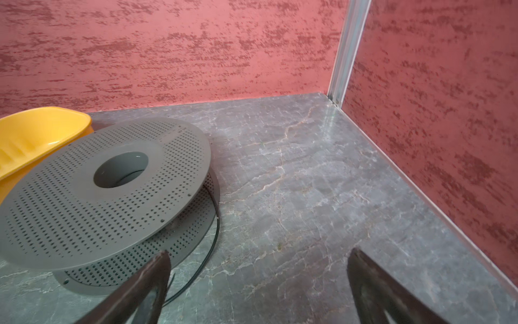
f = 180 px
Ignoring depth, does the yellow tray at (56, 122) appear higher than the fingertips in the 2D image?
yes
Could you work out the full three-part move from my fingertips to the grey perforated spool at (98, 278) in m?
left: 0.159, down: 0.099 and forward: 0.054
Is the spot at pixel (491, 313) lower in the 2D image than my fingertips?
yes
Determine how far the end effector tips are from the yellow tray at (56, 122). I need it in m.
0.437
